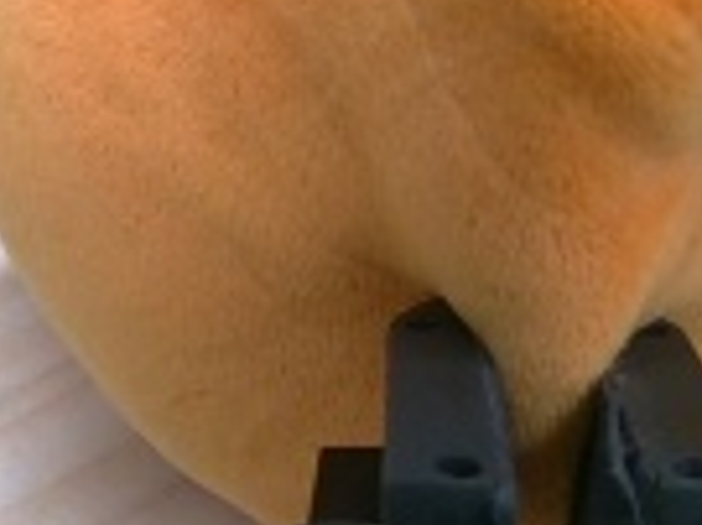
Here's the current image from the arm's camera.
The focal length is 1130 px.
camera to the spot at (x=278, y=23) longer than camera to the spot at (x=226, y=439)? nope
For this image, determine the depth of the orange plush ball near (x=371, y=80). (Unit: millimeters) 90 millimeters
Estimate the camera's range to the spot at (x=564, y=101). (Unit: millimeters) 83 millimeters
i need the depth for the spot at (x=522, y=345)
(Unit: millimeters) 92 millimeters
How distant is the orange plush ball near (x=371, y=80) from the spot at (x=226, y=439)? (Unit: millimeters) 47 millimeters
